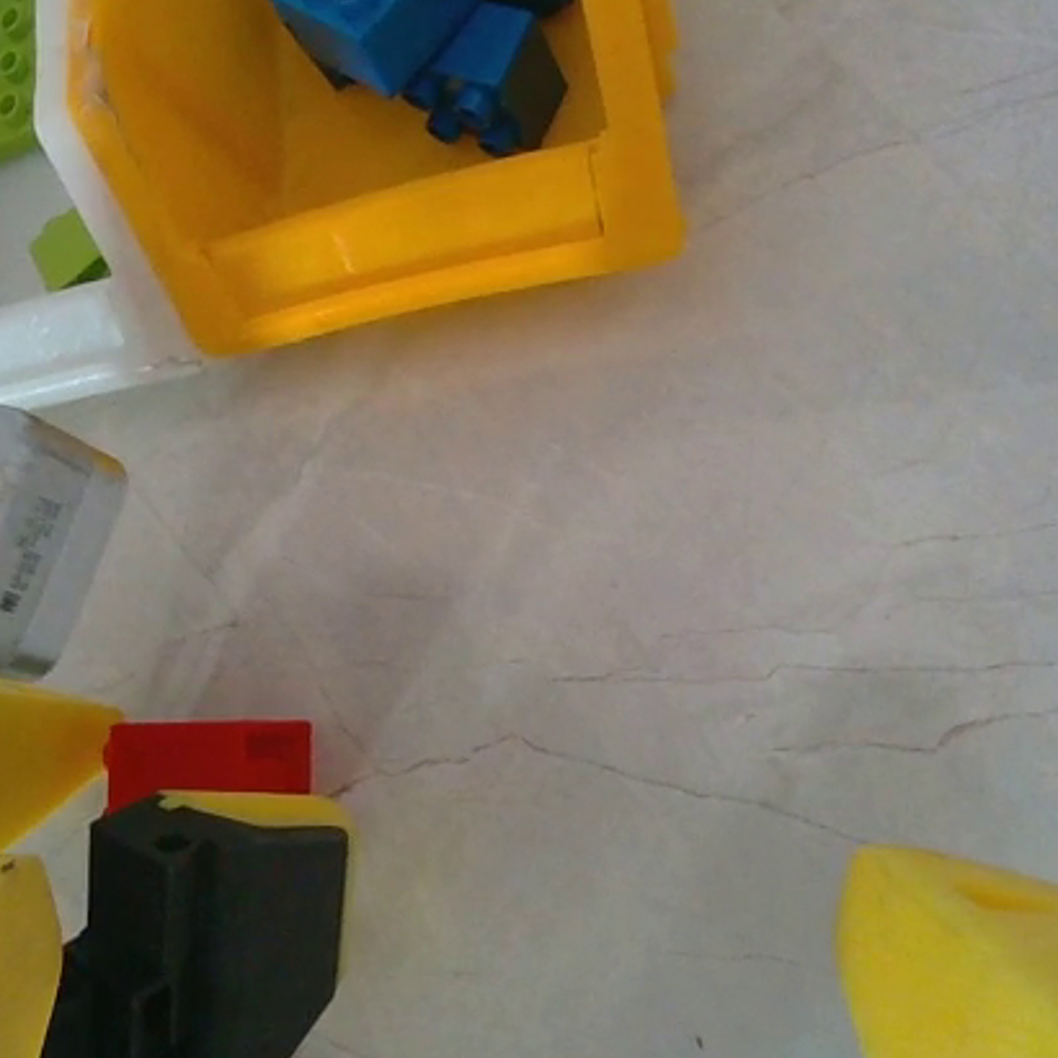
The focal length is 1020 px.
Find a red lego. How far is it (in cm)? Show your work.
Location: (228, 757)
Opposite edges: (106, 767), (310, 763)
Span in the image = sqrt((310 - 106)^2 + (767 - 763)^2) = 204 px
Real span: about 4.9 cm
Depth = focal length * real span / span in the image = 1020 * 4.9 / 204 = 24.5 cm
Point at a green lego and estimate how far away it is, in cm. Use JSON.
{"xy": [1, 39], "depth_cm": 33.5}
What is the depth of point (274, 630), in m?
0.27
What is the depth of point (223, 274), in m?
0.24
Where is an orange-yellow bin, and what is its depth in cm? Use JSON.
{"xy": [331, 181], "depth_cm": 28.0}
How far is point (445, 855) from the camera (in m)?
0.24
